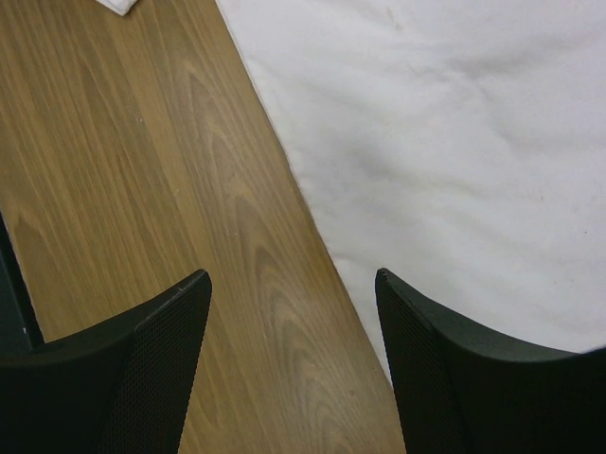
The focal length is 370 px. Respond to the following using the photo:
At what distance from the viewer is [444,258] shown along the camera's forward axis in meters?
0.22

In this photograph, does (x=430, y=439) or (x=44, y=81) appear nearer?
(x=430, y=439)

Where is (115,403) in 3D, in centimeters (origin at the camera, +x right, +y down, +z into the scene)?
(-3.9, 3.6, 7.6)

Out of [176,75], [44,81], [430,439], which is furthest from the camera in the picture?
[44,81]

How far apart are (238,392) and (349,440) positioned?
3.10 inches

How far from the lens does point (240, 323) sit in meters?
0.25

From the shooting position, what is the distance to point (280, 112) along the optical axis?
0.783 feet

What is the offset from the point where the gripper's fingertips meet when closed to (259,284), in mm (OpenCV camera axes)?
(-24, 17, 95)

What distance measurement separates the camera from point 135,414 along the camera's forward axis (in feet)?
0.28

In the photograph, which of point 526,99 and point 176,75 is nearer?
point 526,99

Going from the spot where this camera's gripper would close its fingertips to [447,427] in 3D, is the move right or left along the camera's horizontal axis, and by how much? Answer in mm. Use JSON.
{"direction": "right", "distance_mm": 35}

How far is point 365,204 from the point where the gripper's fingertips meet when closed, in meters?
0.10

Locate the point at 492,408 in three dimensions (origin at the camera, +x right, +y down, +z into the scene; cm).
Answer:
(2.9, 2.7, 5.6)

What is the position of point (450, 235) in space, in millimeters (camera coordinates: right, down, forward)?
(86, 4, 220)

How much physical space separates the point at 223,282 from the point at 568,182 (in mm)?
216

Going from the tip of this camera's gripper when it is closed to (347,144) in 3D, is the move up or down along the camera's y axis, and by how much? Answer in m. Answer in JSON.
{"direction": "up", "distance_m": 0.072}

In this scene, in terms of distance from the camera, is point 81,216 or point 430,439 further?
point 81,216

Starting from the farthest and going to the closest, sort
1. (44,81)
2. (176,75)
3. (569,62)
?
(44,81), (176,75), (569,62)

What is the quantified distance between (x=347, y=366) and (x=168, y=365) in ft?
0.51

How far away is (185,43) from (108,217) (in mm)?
133

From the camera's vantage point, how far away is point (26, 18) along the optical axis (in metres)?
0.28

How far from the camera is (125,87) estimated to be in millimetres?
261

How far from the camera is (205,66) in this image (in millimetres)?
248

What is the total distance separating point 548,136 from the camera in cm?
20.8

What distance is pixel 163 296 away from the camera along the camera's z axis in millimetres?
115

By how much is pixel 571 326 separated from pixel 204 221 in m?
0.23

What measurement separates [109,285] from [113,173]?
3.18 inches
